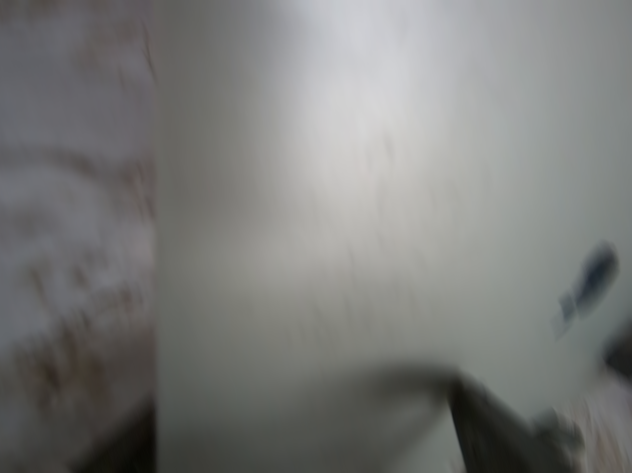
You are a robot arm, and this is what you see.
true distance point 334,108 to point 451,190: 3.2 centimetres.
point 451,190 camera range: 5.9 centimetres.
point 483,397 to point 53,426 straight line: 14.1 centimetres.
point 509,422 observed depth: 6.8 centimetres.
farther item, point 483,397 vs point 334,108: Point 483,397.
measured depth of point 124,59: 14.7 centimetres.
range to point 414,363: 8.8 centimetres.
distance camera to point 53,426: 9.1 centimetres.
